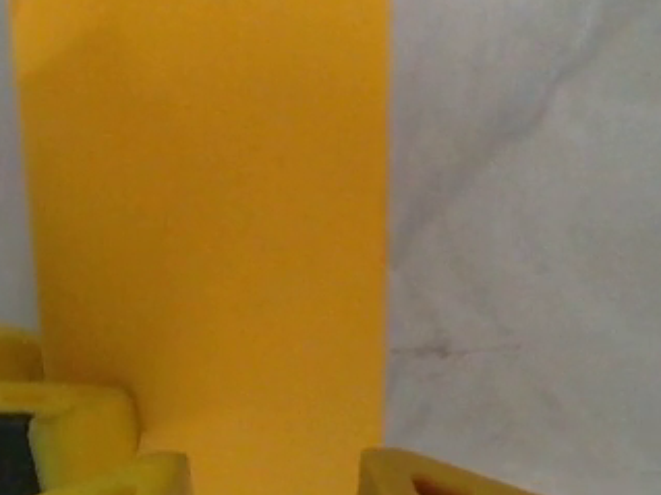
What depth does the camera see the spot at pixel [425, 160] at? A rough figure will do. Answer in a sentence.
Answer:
I'd estimate 13 centimeters.
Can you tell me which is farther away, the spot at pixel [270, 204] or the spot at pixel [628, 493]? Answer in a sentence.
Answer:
The spot at pixel [270, 204] sits farther back.
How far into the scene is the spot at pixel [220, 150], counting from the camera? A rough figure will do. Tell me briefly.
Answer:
16 centimeters.
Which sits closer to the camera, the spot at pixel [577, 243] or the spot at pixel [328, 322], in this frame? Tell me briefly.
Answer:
Closer: the spot at pixel [577, 243]
